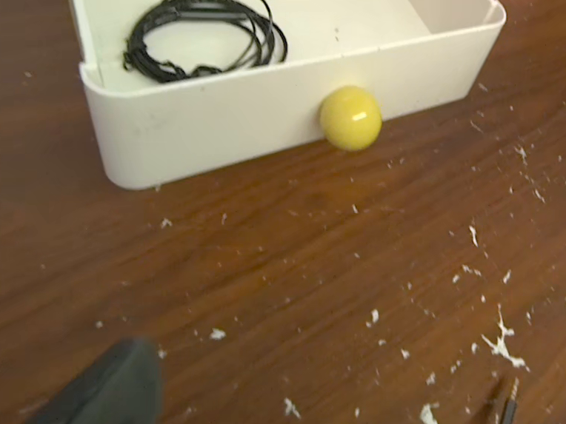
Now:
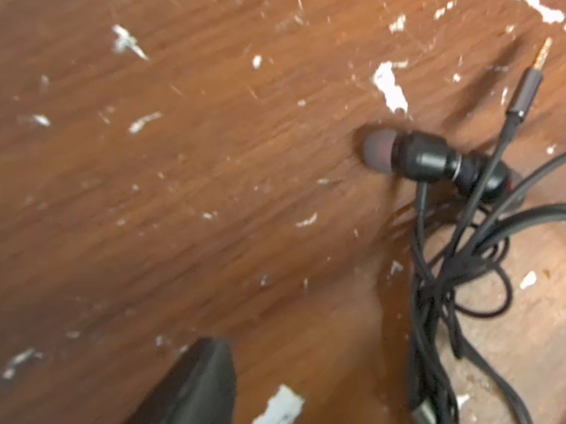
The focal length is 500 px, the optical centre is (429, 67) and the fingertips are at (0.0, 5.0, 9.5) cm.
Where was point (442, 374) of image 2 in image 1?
out of view
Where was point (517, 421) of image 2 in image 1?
out of view
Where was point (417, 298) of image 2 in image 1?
out of view
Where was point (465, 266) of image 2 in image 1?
out of view
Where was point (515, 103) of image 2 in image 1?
[503, 423]
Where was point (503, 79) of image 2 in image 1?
[494, 408]
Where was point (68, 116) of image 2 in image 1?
out of view
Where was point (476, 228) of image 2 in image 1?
out of view
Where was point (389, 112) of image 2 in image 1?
out of view
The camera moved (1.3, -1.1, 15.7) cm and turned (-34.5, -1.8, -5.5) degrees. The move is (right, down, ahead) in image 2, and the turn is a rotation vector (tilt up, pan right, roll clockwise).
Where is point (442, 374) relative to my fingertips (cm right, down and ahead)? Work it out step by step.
In image 1: out of view, so can't triangulate
Depth by eye ≈ 12.3 cm
Right of the camera ≈ 0.3 cm
Down from the camera ≈ 7.0 cm
Offset = (right, down, depth) - fingertips = (0.3, 7.0, 12.3) - (0.0, 5.0, 9.5) = (0.3, 2.0, 2.8) cm
Between the fingers? no
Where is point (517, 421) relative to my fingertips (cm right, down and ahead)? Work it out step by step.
In image 1: out of view, so can't triangulate
Depth by eye ≈ 13.8 cm
Right of the camera ≈ 2.4 cm
Down from the camera ≈ 9.1 cm
Offset = (right, down, depth) - fingertips = (2.4, 9.1, 13.8) - (0.0, 5.0, 9.5) = (2.4, 4.1, 4.3) cm
Between the fingers? no
